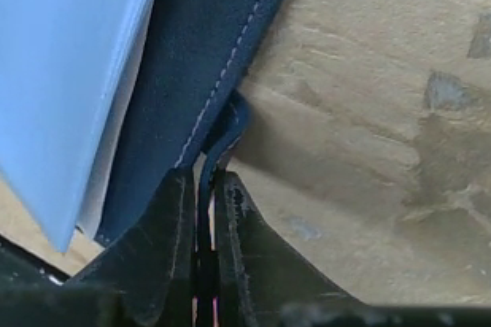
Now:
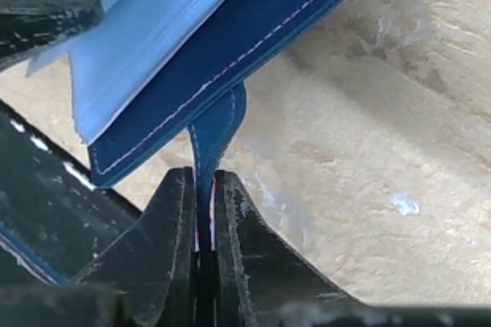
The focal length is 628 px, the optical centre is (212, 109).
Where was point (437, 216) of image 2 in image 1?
[341, 238]
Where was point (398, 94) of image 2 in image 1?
[270, 112]
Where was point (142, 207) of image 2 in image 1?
[41, 255]
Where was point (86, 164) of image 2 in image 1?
out of view
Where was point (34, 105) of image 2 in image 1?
out of view
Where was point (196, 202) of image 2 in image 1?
on the gripper
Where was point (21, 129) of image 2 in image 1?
out of view
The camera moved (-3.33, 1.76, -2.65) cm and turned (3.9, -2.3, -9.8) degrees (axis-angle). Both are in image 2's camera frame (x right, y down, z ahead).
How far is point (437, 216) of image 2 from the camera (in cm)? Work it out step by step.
In image 1: (341, 238)
Lens distortion: small
With the camera's turn undone = (341, 238) rotated by (-3.9, 2.3, 9.8) degrees = (342, 307)
Shift in x = 342 - 437 = -95 px
Pixels from centre = 342 - 212 = 130 px
Depth = (focal length * move right - pixels from centre * move ahead) / shift = (628 * (-3.33) - 130 * (-2.65)) / (-95) = (-2091.24 - (-344.5)) / (-95) = -1746.74 / (-95) = 18.4 cm
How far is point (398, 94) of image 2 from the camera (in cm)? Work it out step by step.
In image 1: (270, 112)
Lens distortion: small
With the camera's turn undone = (270, 112) rotated by (-3.9, 2.3, 9.8) degrees = (291, 167)
Shift in x = 291 - 398 = -107 px
Pixels from centre = 291 - 212 = 79 px
Depth = (focal length * move right - pixels from centre * move ahead) / shift = (628 * (-3.33) - 79 * (-2.65)) / (-107) = (-2091.24 - (-209.35)) / (-107) = -1881.89 / (-107) = 17.6 cm
